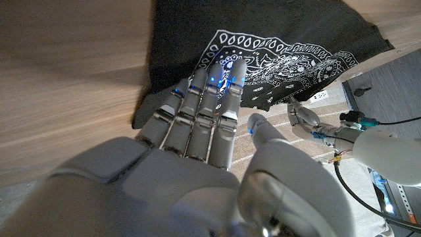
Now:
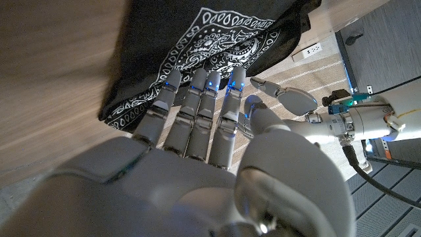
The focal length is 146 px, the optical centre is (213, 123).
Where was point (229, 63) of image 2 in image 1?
hidden
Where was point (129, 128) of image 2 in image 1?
hidden
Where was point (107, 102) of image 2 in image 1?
hidden
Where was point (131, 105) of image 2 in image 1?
hidden
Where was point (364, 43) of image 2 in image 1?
[373, 96]
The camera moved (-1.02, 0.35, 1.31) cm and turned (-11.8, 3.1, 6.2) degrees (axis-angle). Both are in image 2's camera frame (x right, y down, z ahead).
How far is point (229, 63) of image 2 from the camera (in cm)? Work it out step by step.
Match in image 1: hidden, so can't triangulate
Depth ≈ 22.1 cm
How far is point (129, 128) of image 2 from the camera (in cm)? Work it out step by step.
Match in image 1: hidden, so can't triangulate
Depth ≈ 26.7 cm
